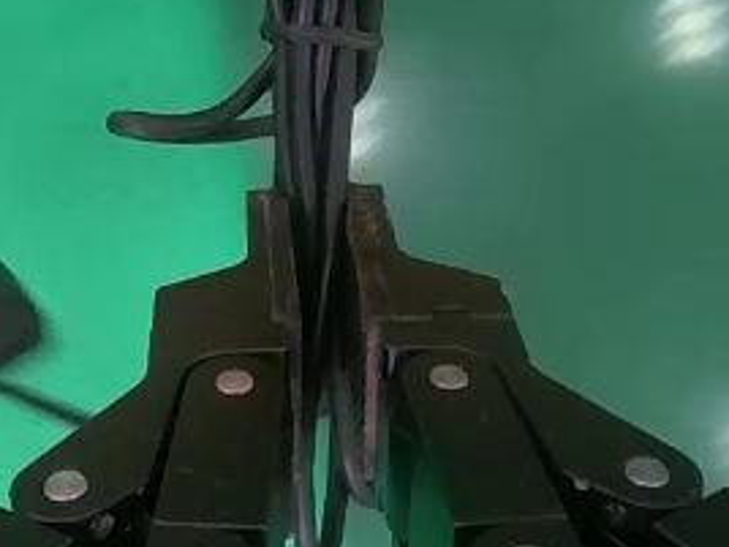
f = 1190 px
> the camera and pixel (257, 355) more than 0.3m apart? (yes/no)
no
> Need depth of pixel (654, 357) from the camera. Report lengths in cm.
~45.0cm
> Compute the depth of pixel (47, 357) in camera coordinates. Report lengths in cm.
~30.3cm
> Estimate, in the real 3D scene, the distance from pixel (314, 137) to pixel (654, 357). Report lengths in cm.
~33.0cm
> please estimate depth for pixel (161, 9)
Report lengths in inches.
~12.2in
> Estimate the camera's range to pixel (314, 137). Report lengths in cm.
~14.3cm
